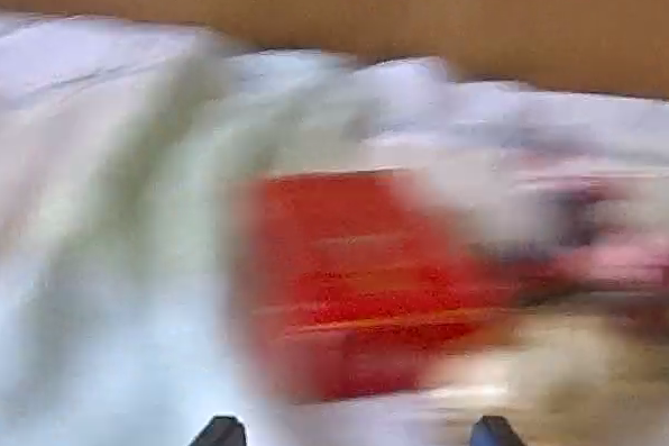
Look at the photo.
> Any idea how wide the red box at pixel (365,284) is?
I'd say 7.1 centimeters.
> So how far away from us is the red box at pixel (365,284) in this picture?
23.8 centimeters or so.
